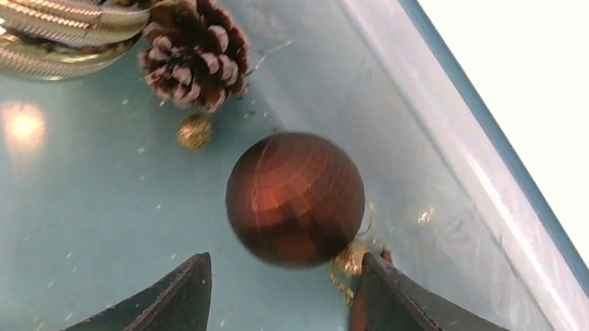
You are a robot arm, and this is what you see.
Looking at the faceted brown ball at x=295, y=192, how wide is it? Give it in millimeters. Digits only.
47

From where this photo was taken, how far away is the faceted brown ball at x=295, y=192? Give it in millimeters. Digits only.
133

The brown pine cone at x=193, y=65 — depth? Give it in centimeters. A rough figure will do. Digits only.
14

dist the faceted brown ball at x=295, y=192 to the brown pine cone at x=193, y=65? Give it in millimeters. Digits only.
55

